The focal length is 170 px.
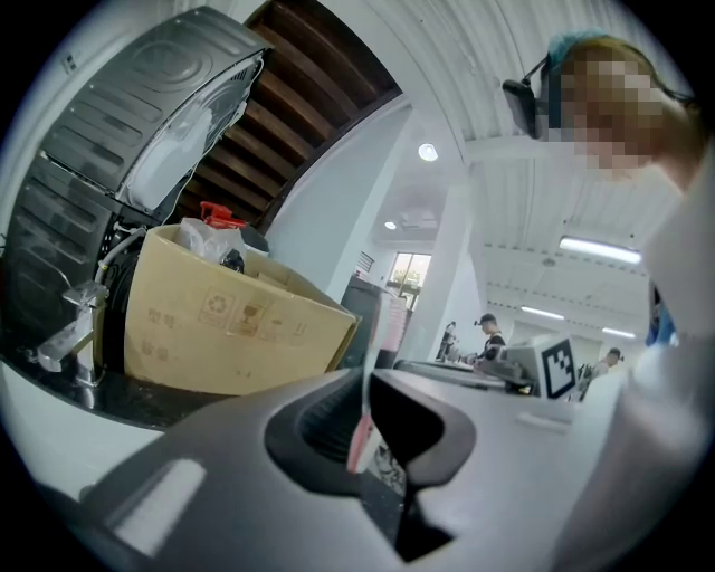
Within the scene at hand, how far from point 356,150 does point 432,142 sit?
0.683 metres

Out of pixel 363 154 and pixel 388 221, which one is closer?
pixel 363 154

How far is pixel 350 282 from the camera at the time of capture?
101.1cm

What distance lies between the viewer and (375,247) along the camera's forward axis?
109.76 inches

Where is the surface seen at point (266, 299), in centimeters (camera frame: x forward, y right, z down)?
(30.7, -18.5, 2.7)

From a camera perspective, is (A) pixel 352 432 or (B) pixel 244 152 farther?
(B) pixel 244 152

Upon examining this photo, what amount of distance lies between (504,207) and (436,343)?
78.04 inches

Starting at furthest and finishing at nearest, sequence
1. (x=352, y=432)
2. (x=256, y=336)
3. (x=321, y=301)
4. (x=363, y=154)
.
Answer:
(x=363, y=154) > (x=321, y=301) > (x=256, y=336) > (x=352, y=432)

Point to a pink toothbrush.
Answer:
[359, 438]

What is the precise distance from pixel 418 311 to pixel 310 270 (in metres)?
0.909

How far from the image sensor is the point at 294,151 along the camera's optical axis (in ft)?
4.179

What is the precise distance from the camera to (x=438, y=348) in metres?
1.273

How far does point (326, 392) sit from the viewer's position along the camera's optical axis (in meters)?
0.073

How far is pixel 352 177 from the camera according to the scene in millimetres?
990

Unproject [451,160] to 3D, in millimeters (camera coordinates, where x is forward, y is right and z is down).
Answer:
(1238, 853, -1177)

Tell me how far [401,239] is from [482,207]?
1322mm

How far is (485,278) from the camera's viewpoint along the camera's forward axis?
3269mm

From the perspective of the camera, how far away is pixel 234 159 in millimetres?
1217
